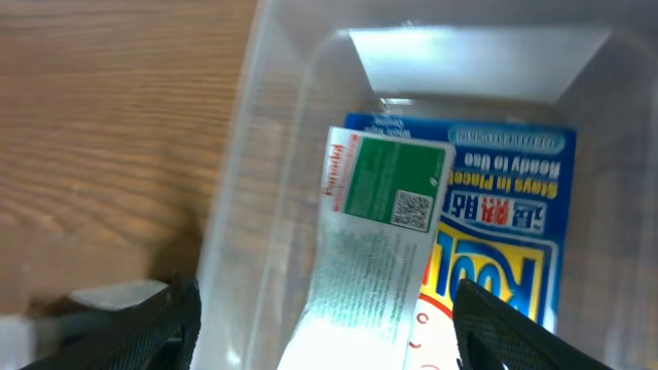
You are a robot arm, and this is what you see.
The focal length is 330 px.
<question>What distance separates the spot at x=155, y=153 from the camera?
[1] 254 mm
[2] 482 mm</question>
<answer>[1] 254 mm</answer>
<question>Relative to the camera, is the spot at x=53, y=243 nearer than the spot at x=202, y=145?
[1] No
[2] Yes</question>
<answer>[1] No</answer>
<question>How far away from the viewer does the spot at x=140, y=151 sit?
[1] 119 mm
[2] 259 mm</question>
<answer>[2] 259 mm</answer>
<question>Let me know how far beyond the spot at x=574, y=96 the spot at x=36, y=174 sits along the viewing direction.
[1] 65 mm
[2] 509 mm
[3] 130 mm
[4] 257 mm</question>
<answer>[3] 130 mm</answer>
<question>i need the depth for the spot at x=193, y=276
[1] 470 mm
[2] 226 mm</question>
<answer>[2] 226 mm</answer>
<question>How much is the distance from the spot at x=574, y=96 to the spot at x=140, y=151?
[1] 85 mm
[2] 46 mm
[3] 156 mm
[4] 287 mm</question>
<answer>[4] 287 mm</answer>
